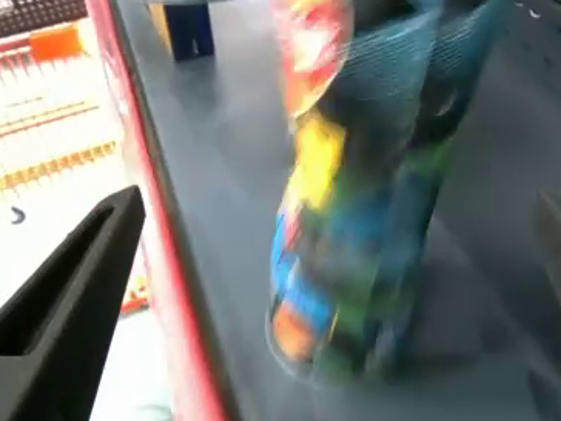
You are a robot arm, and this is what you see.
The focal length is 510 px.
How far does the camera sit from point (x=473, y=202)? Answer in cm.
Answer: ~31.6 centimetres.
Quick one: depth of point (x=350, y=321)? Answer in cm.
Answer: ~19.0 centimetres.
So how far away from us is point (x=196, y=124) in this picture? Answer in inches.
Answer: ~14.6 inches.
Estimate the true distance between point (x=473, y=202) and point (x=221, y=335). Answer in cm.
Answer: ~17.8 centimetres.
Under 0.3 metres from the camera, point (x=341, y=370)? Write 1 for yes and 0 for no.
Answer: 1
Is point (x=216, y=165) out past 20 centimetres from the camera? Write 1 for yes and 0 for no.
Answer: 1
